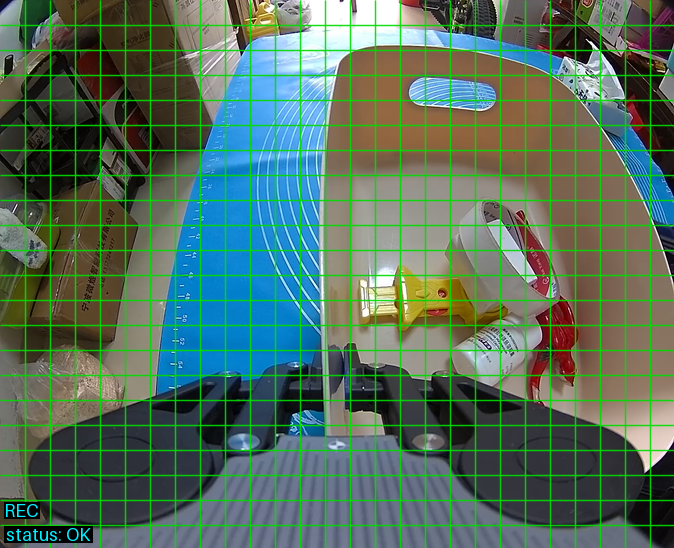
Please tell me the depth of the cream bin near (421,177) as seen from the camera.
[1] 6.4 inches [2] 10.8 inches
[2] 10.8 inches
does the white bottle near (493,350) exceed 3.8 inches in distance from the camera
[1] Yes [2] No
[1] Yes
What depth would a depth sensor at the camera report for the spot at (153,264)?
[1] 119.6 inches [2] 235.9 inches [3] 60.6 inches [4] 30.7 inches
[4] 30.7 inches
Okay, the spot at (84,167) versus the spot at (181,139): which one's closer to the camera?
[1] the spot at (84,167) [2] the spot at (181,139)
[1] the spot at (84,167)
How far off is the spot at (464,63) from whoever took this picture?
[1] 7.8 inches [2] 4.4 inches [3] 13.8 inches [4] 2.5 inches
[1] 7.8 inches
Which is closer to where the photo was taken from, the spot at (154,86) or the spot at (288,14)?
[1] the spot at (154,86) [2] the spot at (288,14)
[1] the spot at (154,86)
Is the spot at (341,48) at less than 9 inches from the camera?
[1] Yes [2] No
[2] No
